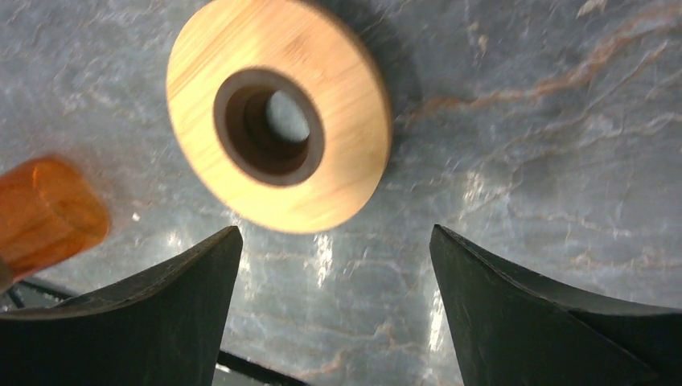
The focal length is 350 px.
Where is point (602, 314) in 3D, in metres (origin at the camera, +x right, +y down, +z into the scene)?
(0.042, 0.019, 0.055)

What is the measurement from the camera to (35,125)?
27.7 centimetres

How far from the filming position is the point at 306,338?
0.290 meters

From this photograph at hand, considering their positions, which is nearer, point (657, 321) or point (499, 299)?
point (657, 321)

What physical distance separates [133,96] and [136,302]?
19.6 cm

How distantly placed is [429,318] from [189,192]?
0.190 m

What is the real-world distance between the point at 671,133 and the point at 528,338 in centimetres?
12.1

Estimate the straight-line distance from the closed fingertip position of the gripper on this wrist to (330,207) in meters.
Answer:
0.032

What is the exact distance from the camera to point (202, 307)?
0.356 ft

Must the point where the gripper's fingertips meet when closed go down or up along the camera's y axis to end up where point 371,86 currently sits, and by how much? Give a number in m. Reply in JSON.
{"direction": "up", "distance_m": 0.062}

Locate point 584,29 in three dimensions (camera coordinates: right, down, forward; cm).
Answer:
(9.2, -6.2, 12.9)

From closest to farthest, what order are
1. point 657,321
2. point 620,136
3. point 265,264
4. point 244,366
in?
1. point 657,321
2. point 620,136
3. point 265,264
4. point 244,366

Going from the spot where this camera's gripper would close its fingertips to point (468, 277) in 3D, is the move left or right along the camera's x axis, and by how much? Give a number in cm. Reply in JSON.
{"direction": "right", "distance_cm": 4.3}

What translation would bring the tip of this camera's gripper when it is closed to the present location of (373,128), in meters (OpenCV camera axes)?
(0.017, -0.046, 0.001)

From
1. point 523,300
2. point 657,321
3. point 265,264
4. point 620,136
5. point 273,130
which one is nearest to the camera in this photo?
point 657,321

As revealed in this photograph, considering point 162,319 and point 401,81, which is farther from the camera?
point 401,81

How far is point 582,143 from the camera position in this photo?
0.482 feet

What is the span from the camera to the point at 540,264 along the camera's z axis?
0.181m

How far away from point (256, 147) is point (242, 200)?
1.28 inches

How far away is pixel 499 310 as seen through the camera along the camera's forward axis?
8.8 centimetres

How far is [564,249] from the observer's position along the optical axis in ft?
0.567

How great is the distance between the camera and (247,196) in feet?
0.641

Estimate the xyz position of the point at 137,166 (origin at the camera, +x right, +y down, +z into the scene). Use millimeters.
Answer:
(-152, -21, 258)

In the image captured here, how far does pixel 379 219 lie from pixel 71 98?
0.236 m

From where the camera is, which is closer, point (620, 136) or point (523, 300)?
point (523, 300)

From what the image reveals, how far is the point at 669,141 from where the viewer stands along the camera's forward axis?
0.136 metres

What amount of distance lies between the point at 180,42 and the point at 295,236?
13.2 centimetres
